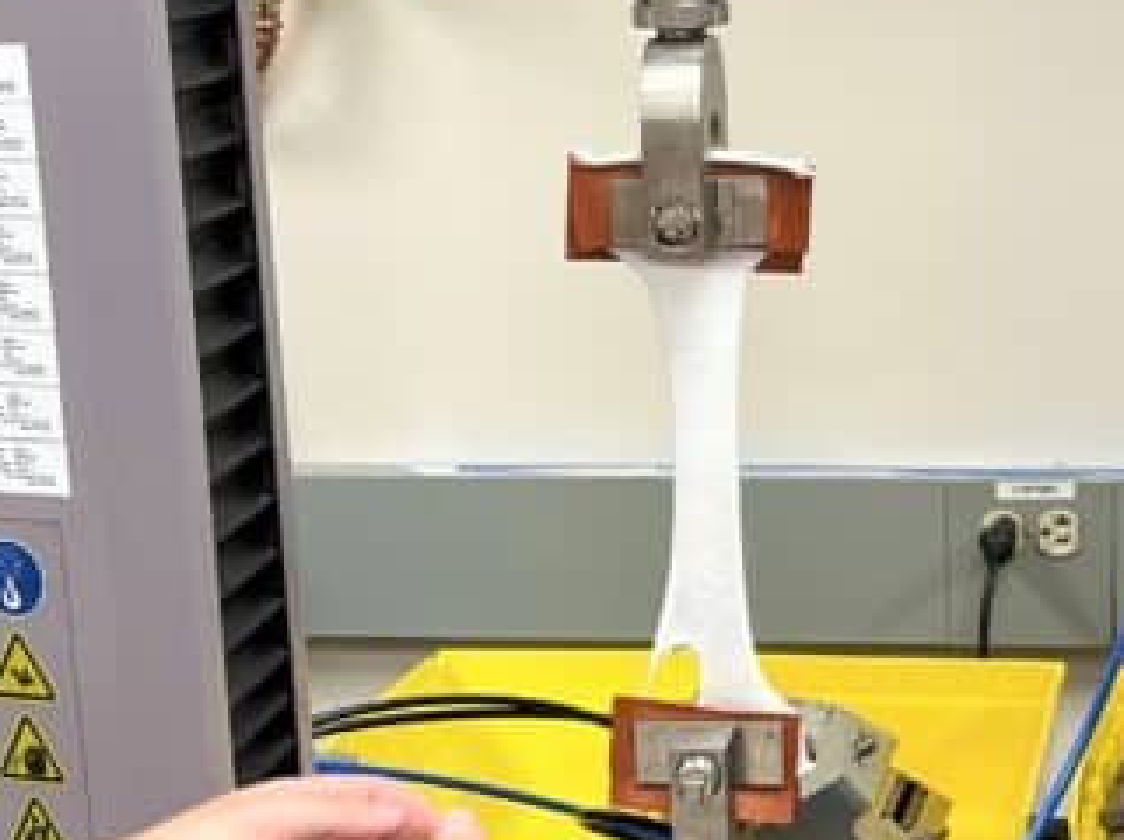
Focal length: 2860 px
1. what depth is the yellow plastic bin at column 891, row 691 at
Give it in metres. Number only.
1.89
